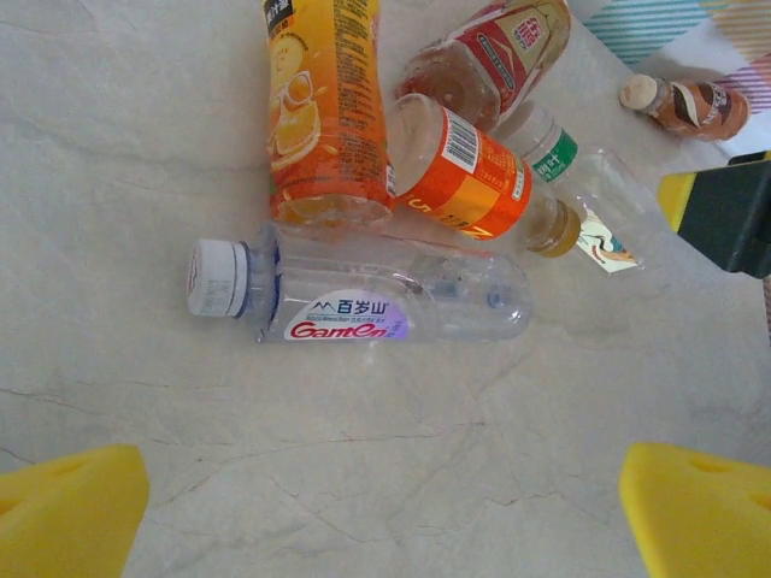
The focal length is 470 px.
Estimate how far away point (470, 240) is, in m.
0.326
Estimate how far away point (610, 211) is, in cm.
35.7
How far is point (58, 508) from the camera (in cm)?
6.9
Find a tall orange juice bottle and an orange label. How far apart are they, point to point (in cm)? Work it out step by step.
Tall orange juice bottle: pixel (330, 169), depth ≈ 20.4 cm
Orange label: pixel (475, 187), depth ≈ 25.9 cm
Gap across the image ≈ 7.4 cm
Depth gap = 25.9 − 20.4 = 5.5 cm
Distance = √(gap across the image² + depth gap²) = √(7.4² + 5.5²) = 9.2 cm
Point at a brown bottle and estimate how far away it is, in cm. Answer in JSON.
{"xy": [705, 111], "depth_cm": 49.6}
